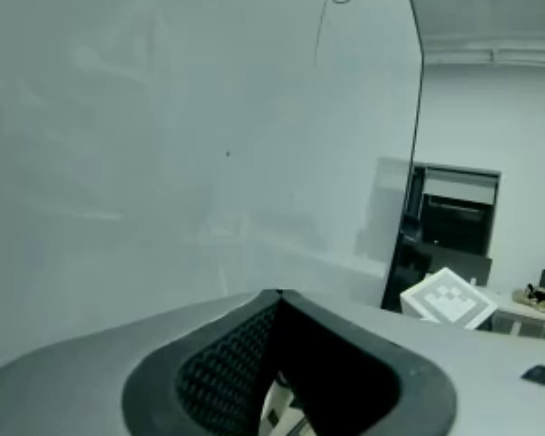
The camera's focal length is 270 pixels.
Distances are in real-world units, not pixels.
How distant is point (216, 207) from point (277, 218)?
68 millimetres
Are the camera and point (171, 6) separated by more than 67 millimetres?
yep
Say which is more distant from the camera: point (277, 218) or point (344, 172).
point (344, 172)
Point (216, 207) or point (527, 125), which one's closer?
point (216, 207)
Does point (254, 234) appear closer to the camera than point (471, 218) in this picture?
yep
